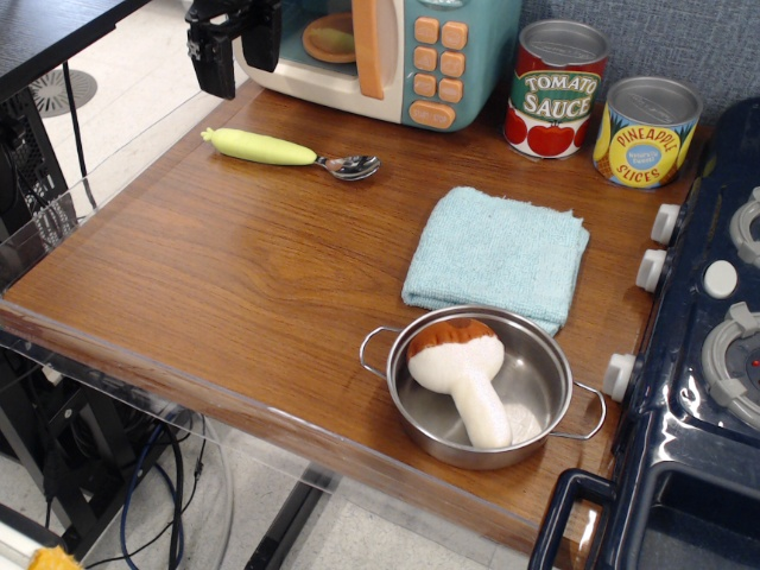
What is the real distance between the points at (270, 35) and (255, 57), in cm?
2.6
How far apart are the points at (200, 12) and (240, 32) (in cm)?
4.4
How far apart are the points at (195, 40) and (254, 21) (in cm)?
6.5
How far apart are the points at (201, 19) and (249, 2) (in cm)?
4.6
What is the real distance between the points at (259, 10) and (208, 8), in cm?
6.0
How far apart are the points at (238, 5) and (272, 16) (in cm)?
4.4
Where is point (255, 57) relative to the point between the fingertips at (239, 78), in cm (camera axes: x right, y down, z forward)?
1.0, -2.1, 1.5
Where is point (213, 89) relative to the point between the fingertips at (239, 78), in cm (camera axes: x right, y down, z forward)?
-1.4, 1.5, -2.4
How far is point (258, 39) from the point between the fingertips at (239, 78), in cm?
3.5
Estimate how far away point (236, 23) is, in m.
0.522
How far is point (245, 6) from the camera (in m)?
0.507
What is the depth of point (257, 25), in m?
0.542
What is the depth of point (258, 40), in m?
0.560
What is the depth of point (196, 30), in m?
0.486
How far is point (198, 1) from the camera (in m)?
0.500
